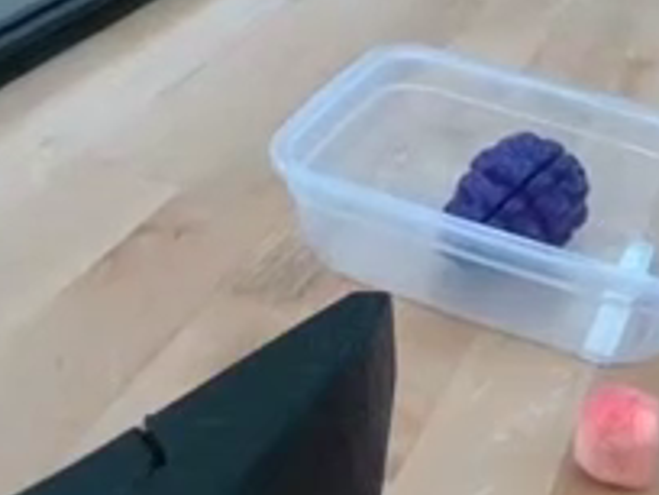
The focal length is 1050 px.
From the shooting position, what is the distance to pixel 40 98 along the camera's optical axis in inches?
19.98

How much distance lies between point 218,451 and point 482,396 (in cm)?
29.3

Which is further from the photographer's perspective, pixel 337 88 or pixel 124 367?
pixel 337 88

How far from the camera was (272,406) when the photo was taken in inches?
3.24

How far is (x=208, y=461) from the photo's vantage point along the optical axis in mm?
74

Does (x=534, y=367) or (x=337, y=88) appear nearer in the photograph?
(x=534, y=367)

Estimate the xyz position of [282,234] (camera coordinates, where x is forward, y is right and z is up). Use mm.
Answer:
(431, -16, 6)

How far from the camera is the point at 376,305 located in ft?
0.342

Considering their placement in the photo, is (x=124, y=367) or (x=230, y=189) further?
(x=230, y=189)

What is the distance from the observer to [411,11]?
2.019 feet

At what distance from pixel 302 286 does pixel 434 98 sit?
121 mm

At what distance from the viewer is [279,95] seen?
0.522 m

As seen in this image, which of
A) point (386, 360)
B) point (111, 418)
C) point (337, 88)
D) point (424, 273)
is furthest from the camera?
point (337, 88)

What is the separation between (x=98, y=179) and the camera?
0.457 meters

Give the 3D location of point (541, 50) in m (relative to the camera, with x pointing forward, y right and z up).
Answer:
(0.583, 0.121, 0.113)

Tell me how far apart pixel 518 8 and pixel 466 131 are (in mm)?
179

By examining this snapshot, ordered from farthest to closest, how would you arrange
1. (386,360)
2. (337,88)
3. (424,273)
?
(337,88)
(424,273)
(386,360)

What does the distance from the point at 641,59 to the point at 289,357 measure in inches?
21.16

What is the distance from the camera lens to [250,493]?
7.3 centimetres

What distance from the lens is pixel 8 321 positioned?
0.387 m

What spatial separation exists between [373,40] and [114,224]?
0.683 feet

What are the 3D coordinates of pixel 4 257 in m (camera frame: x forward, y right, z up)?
(0.414, -0.114, -0.002)

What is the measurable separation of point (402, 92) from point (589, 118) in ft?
0.278
